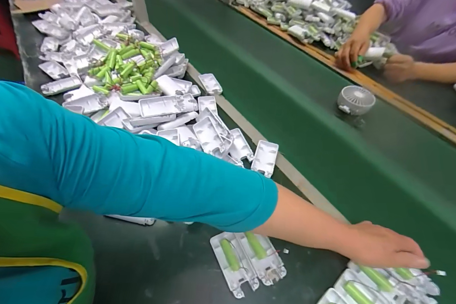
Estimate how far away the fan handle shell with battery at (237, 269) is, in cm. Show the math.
Edge pixels: (214, 236), (244, 296)
Actual span ~ 10.9 cm
Span in the image = sqrt((244 - 214)**2 + (296 - 236)**2) = 67 px
Focal length ~ 220 px
Distance = focal length * actual span / span in the image = 220 * 10.9 / 67 = 35.8 cm
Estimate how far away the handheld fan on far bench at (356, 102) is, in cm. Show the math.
Edge pixels: (337, 100), (376, 100)
Actual span ~ 10.7 cm
Span in the image = 376 - 337 = 39 px
Distance = focal length * actual span / span in the image = 220 * 10.7 / 39 = 60.4 cm
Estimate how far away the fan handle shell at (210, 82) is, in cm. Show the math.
Edge pixels: (203, 73), (217, 95)
Actual span ~ 7.5 cm
Span in the image = sqrt((217 - 203)**2 + (95 - 73)**2) = 26 px
Distance = focal length * actual span / span in the image = 220 * 7.5 / 26 = 63.5 cm
